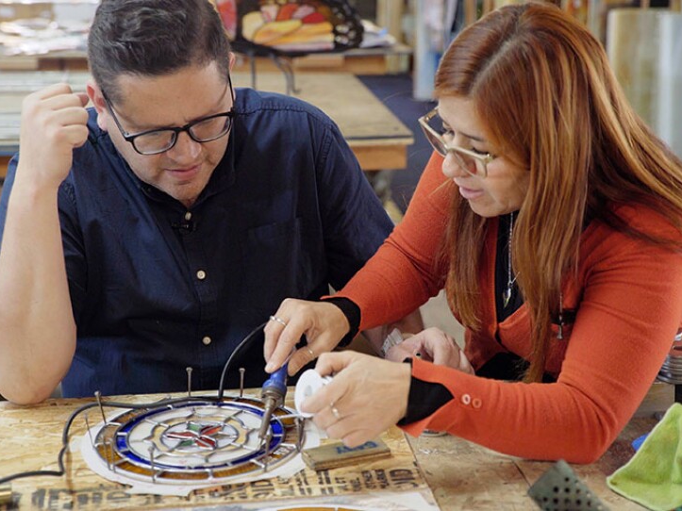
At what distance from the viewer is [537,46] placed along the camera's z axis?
1.29m

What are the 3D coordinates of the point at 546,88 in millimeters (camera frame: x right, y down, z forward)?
(275, -224, 1279)

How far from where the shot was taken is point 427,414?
1.23 metres

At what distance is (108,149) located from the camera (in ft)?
5.64

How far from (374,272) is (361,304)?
0.08 meters

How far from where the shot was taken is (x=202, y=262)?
1.75 m

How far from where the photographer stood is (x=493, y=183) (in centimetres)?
136

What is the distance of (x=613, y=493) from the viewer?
1.22 m

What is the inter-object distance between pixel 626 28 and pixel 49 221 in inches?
121

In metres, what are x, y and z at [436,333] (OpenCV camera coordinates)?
(0.15, 0.13, 1.54)

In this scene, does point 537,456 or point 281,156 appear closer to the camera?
point 537,456

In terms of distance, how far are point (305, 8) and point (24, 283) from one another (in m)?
2.03

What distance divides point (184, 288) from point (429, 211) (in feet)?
1.53

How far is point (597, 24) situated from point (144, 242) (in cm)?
312

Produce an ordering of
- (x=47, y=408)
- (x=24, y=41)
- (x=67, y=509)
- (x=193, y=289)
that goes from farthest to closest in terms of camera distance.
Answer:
1. (x=24, y=41)
2. (x=193, y=289)
3. (x=47, y=408)
4. (x=67, y=509)

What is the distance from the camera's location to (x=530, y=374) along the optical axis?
57.3 inches

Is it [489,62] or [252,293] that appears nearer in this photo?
[489,62]

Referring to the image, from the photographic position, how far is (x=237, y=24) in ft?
10.6

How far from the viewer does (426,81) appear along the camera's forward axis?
7876 mm

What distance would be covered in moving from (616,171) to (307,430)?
58cm

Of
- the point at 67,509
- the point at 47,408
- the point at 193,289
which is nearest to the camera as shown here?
the point at 67,509

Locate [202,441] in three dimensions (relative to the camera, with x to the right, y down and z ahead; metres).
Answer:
(-0.19, 0.26, 1.31)
